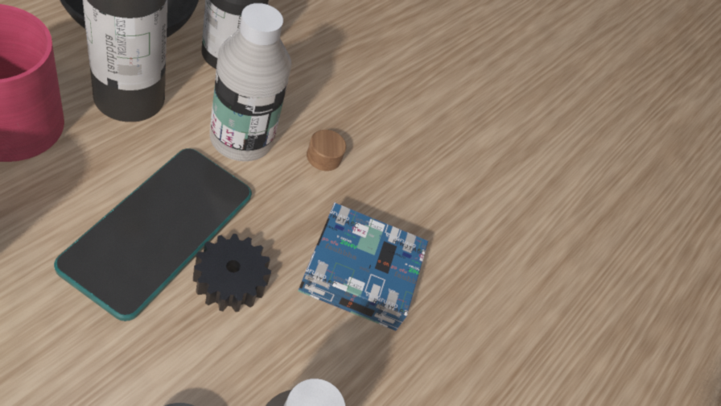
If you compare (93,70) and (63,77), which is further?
(63,77)

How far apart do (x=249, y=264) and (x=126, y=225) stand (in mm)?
99

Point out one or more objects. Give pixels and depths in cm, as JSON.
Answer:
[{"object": "phone", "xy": [153, 234], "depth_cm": 50.6}, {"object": "bottle", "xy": [250, 85], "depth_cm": 50.0}, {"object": "gear", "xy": [231, 272], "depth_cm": 49.2}, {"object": "box", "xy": [364, 267], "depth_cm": 51.2}]

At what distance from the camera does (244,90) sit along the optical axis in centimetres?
50.5

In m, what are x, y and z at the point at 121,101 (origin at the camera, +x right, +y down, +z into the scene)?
(-0.198, -0.084, 0.547)

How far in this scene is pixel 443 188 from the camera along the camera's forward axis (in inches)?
24.30

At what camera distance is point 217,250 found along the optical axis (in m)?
0.499

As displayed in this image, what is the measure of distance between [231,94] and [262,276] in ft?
0.469

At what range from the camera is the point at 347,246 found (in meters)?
0.518

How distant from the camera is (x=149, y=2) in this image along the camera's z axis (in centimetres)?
47.5

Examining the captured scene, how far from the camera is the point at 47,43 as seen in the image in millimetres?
493

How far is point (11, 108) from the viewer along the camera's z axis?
0.474 m

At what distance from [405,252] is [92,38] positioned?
0.955 feet

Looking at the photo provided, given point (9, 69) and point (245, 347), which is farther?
point (9, 69)

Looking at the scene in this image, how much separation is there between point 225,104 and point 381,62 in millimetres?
222

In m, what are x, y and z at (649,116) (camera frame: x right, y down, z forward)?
(0.331, -0.099, 0.757)

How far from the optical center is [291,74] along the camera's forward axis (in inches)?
25.57

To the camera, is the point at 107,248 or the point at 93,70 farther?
the point at 93,70
